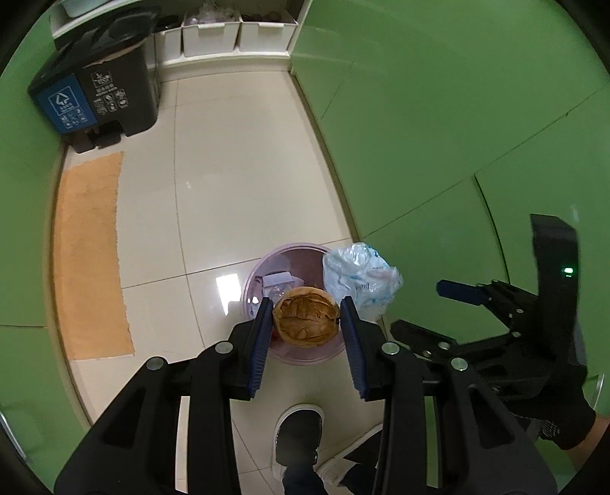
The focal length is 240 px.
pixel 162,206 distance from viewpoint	54.0 cm
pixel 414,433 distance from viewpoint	4.0 cm
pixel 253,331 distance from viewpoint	9.0 cm
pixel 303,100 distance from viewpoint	76.9 cm
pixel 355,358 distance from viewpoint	8.1 cm
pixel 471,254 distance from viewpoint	31.0 cm
